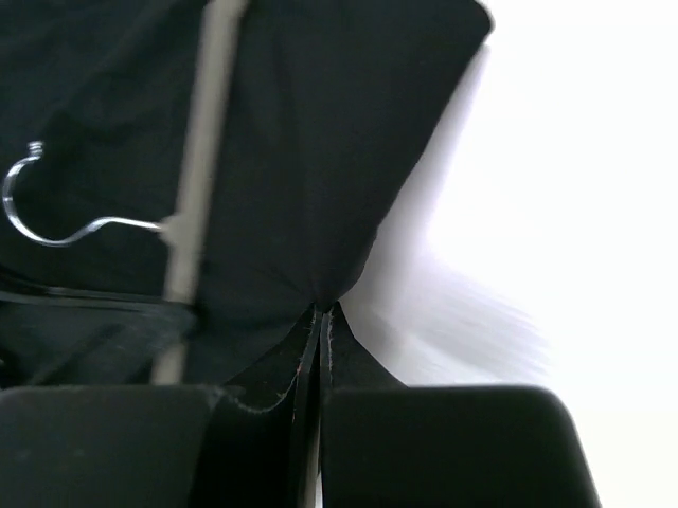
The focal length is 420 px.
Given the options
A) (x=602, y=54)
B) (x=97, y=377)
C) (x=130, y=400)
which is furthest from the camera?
(x=97, y=377)

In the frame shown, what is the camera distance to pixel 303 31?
179 mm

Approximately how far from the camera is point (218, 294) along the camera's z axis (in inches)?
7.52

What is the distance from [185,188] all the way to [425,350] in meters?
0.133

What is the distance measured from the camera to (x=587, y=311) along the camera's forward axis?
0.510 ft

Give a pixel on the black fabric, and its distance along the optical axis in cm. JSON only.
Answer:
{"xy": [318, 191], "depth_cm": 17.0}

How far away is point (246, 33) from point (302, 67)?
37 millimetres

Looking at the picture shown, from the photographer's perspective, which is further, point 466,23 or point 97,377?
point 97,377

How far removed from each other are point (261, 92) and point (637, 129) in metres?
0.149

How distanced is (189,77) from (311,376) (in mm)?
176

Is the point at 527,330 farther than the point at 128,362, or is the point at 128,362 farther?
the point at 128,362

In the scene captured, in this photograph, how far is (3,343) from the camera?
7.66 inches

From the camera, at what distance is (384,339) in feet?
0.631

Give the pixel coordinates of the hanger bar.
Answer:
(201, 180)

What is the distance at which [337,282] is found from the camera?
0.552 feet

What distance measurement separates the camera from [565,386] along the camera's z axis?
0.522ft

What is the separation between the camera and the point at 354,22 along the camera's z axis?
0.171 m

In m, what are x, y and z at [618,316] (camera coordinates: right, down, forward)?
(0.101, 0.022, 0.151)

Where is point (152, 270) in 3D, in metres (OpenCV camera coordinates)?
(-0.092, 0.007, 0.203)
